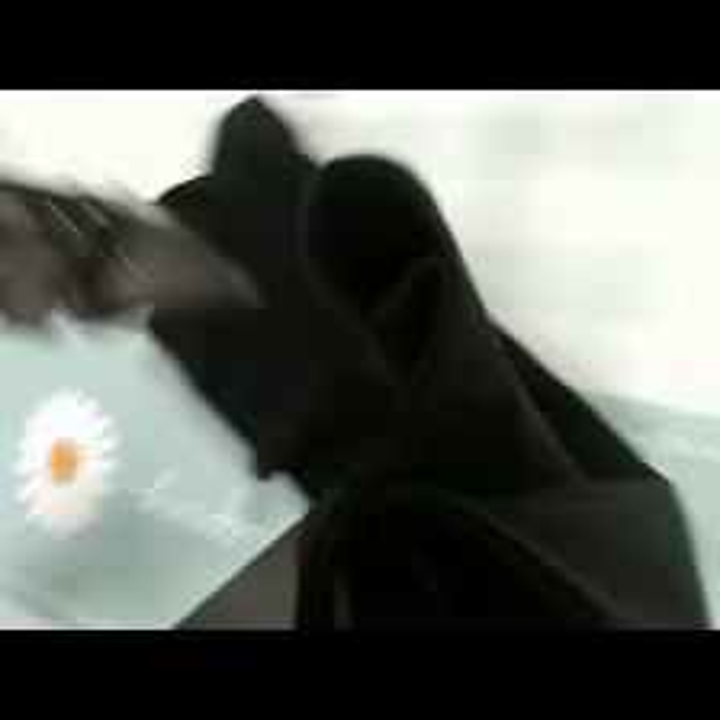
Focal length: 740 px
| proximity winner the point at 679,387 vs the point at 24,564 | the point at 679,387 |
